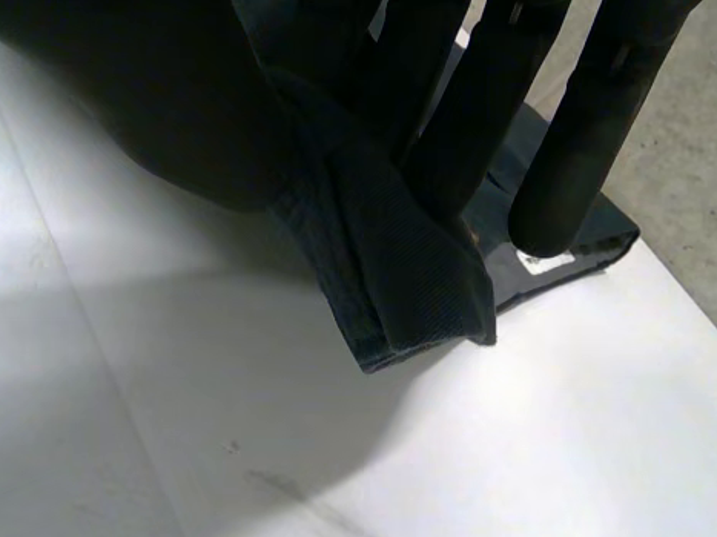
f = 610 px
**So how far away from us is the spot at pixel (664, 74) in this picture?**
Looks like 54.9 cm.

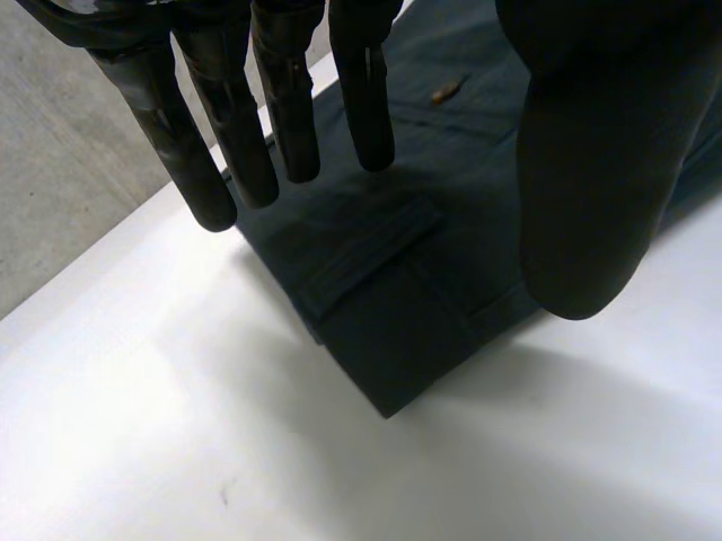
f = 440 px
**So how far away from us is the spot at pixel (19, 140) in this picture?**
Looks like 50.7 cm.

